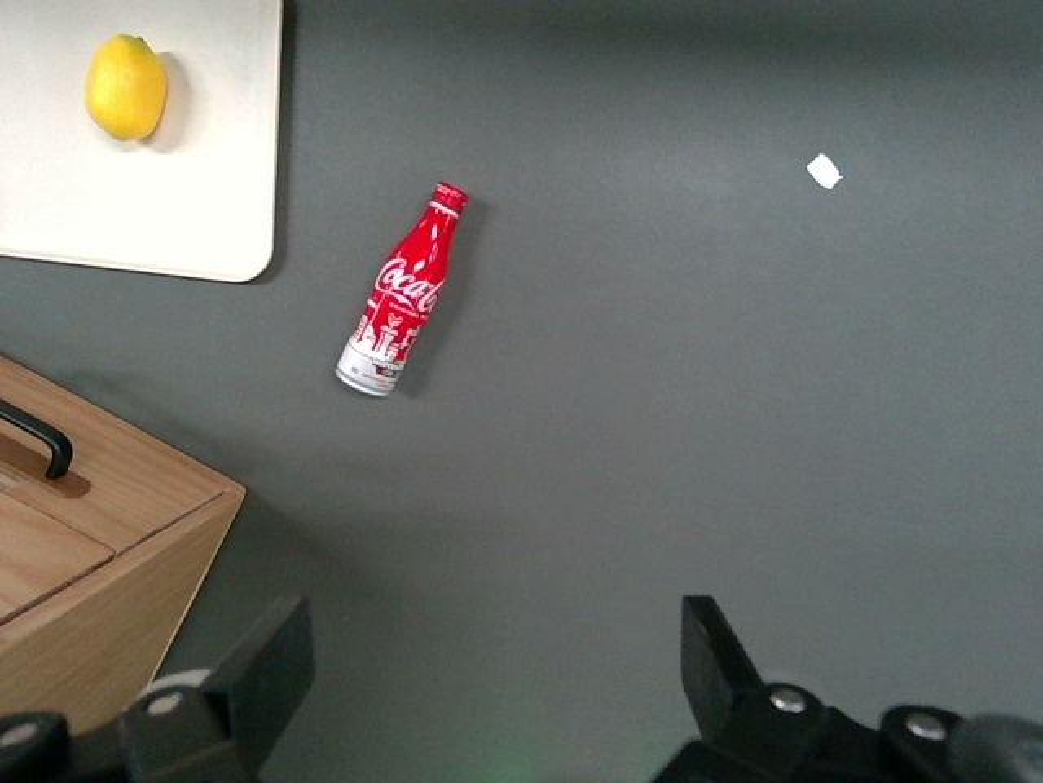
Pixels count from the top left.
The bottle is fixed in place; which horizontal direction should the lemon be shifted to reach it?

Right

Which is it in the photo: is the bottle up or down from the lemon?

Down

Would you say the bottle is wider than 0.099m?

Nope

